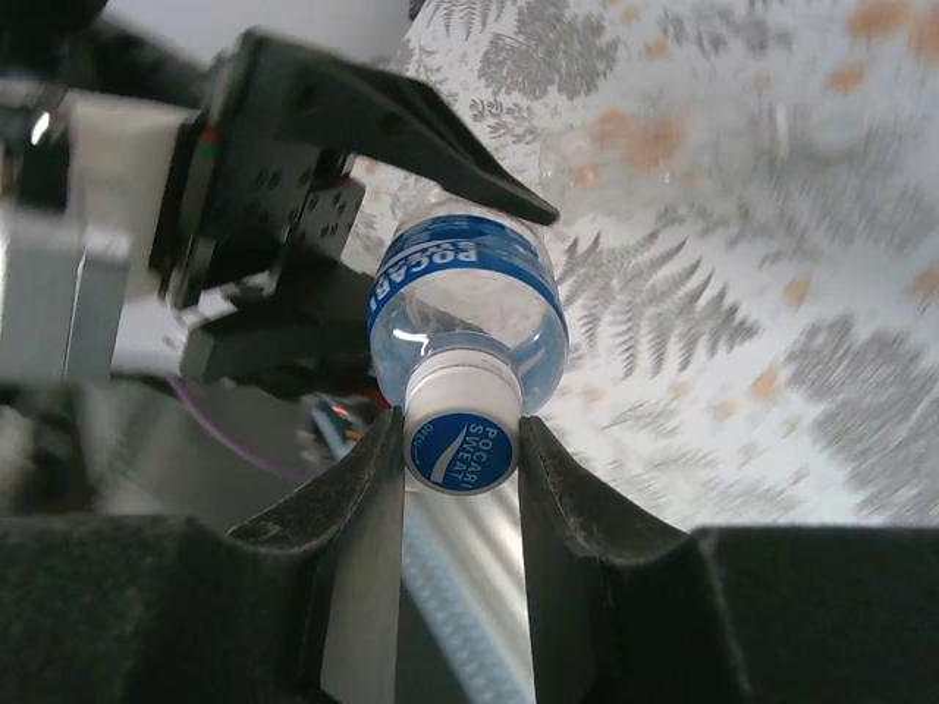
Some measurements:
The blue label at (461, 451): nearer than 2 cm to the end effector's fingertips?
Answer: No.
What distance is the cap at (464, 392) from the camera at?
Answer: 13.6 cm.
